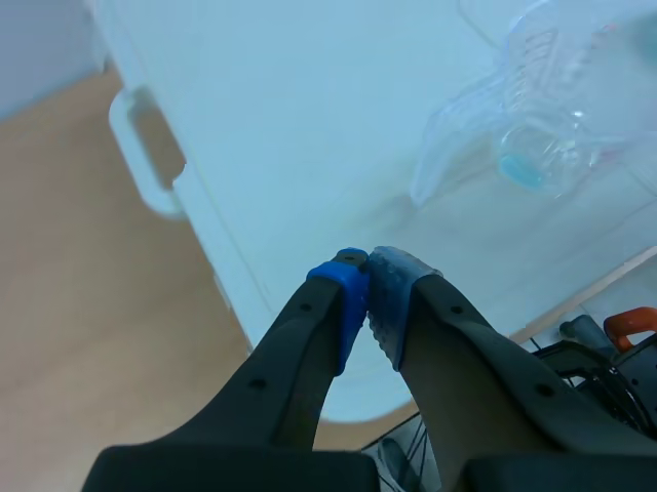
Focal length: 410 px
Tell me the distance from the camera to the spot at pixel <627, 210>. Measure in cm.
Approx. 26.5 centimeters
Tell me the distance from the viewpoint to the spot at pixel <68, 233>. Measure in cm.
Approx. 56.0 centimeters
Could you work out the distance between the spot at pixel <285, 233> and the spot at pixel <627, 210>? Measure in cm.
Approx. 23.0 centimeters
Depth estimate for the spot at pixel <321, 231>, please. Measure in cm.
Approx. 28.1 centimeters
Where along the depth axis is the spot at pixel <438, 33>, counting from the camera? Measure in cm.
Approx. 33.8 centimeters
